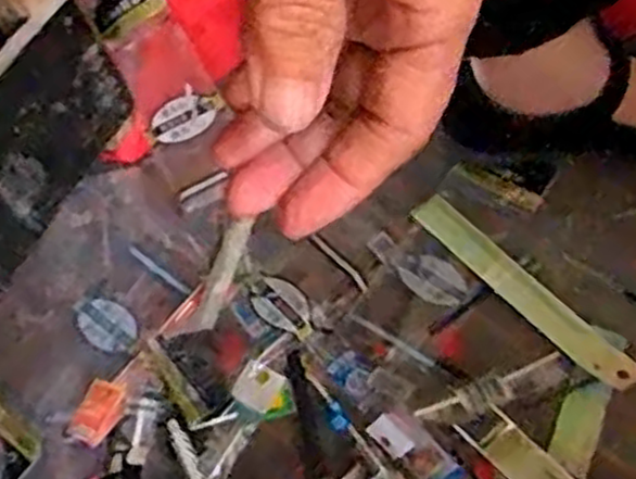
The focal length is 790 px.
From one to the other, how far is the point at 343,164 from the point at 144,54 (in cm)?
41.6

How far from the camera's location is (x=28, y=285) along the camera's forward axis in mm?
561

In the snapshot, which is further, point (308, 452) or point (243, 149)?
point (308, 452)

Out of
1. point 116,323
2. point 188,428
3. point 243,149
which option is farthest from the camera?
point 116,323

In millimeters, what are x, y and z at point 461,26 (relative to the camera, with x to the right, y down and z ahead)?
(33, -48, 180)

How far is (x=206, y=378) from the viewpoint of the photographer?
1.613 feet

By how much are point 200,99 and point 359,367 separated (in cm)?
22.4

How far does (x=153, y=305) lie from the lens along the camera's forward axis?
1.777ft

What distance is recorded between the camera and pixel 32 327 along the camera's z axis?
546mm

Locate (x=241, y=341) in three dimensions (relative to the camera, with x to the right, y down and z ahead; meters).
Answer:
(-0.048, 0.065, 0.505)

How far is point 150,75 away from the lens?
1.888ft

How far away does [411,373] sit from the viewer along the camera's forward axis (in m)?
0.49

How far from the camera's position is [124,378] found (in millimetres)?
508

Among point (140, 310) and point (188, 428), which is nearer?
point (188, 428)

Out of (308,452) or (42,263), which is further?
(42,263)

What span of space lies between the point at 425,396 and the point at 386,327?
0.05 metres

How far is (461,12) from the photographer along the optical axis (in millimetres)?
177

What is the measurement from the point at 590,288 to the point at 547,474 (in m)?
0.13

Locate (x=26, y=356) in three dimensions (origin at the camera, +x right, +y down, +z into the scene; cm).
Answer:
(-19.3, 7.8, 53.6)

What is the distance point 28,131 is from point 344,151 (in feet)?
1.09

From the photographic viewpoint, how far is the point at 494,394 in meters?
0.47

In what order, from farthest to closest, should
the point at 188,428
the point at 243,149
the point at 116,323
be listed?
the point at 116,323 → the point at 188,428 → the point at 243,149

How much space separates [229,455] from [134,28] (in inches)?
12.15
